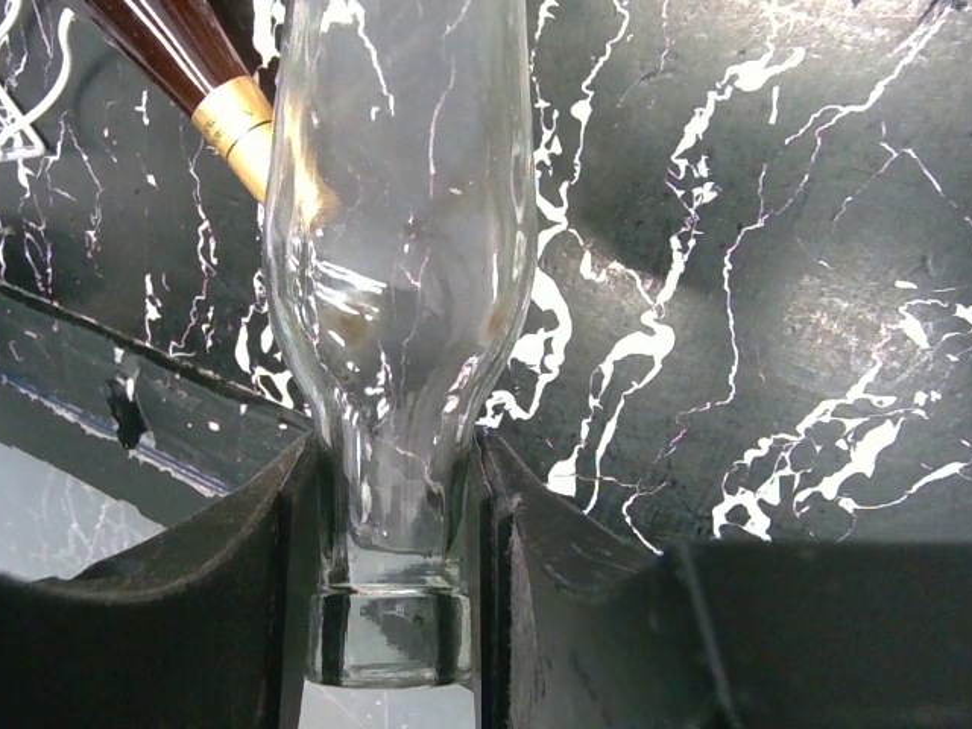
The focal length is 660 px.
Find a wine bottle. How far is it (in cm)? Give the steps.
Pixel: (166, 31)
Opposite edges: (170, 96), (230, 38)
Span in pixels = √((230 − 170)² + (96 − 38)²) = 83 px
Real span ≈ 3.3 cm
Distance from the camera = focal length × real span / span in pixels = 660 × 3.3 / 83 = 26.2 cm
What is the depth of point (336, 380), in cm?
11.8
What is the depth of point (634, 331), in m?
0.261
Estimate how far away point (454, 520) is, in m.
0.126
